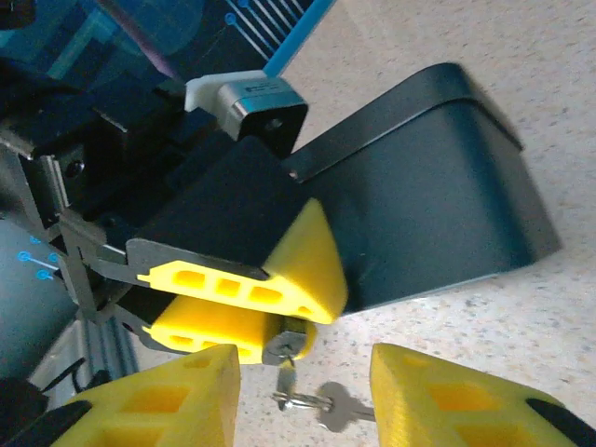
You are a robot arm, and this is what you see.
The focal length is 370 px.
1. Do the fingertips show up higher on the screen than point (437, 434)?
Yes
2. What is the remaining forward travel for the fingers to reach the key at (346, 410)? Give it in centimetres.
10.2 centimetres
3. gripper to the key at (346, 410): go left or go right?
Right
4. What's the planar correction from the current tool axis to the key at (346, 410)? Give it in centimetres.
Right 3.1 centimetres / down 15.4 centimetres
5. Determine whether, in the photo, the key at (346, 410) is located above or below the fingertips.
Below
